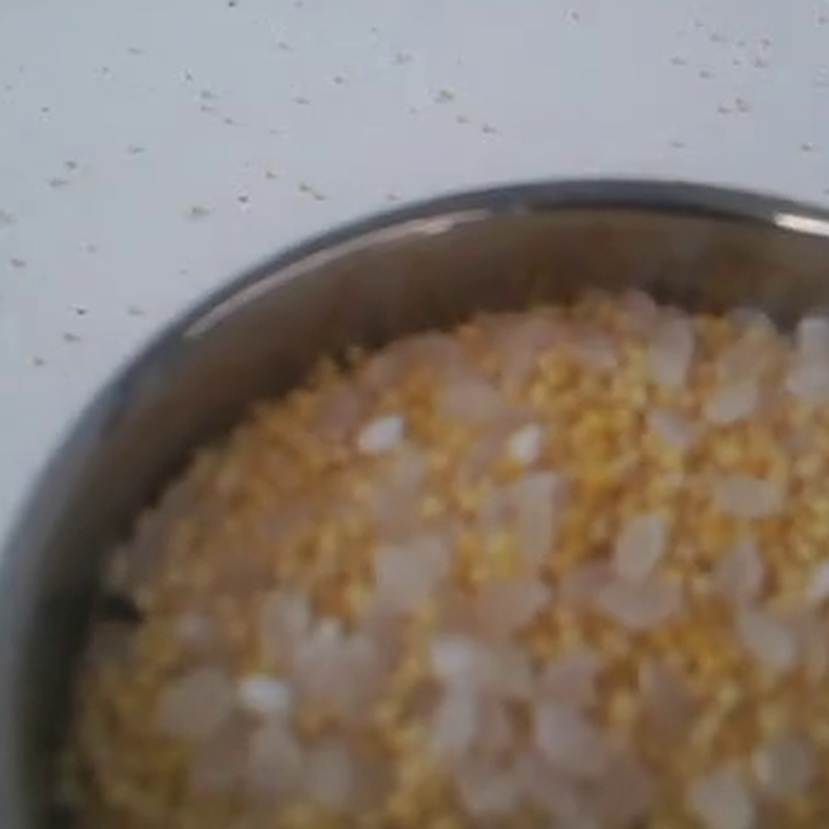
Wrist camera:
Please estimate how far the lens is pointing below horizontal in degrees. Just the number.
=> 46
